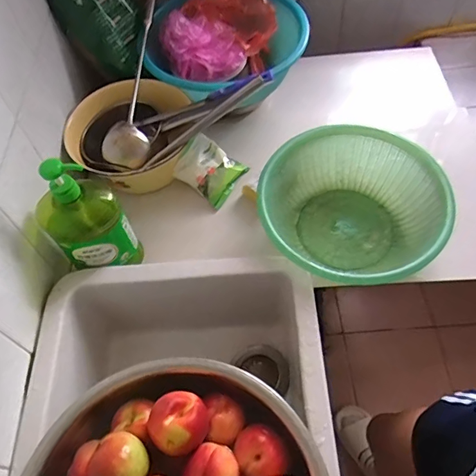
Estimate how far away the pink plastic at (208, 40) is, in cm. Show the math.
Edge pixels: (161, 46), (241, 46)
True size ≈ 16.5 cm
Size in pixels = 241 - 161 = 80 px
Focal length ≈ 440 px
Depth = focal length · true size / size in pixels = 440 · 16.5 / 80 = 90.8 cm
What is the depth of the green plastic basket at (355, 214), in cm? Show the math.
Edge pixels: (257, 203), (455, 203)
True size ≈ 33.4 cm
Size in pixels = 455 - 257 = 198 px
Depth = focal length · true size / size in pixels = 440 · 33.4 / 198 = 74.2 cm
